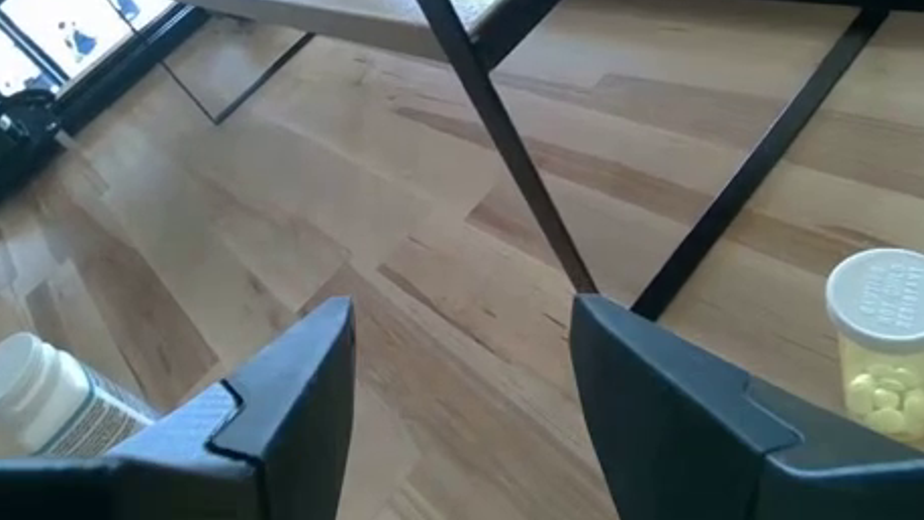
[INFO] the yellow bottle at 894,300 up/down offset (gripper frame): down 0.020 metres
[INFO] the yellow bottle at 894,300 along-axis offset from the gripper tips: 0.045 metres
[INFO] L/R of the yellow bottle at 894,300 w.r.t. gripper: right
